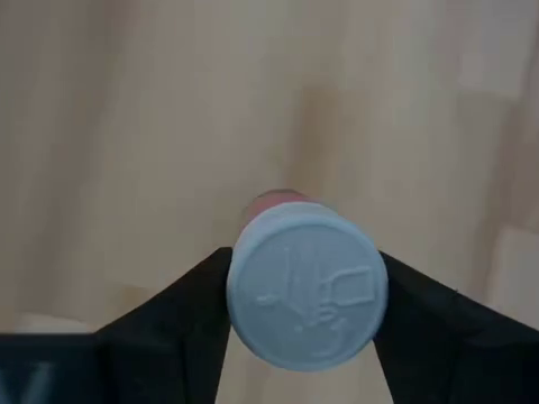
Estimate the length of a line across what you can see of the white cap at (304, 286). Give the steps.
True size ≈ 3.7 cm
Endpoints: (227, 286), (386, 286)
Apparent size = 386 - 227 = 159 px
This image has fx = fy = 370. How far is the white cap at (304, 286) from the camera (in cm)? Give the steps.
Depth = focal length · true size / apparent size = 370 · 3.7 / 159 = 8.6 cm
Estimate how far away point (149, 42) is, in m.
0.21
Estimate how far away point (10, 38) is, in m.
0.21
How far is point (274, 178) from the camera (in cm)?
22.1
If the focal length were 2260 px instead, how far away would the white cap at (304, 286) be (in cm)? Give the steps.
Depth = focal length · true size / apparent size = 2260 · 3.7 / 159 = 52.6 cm
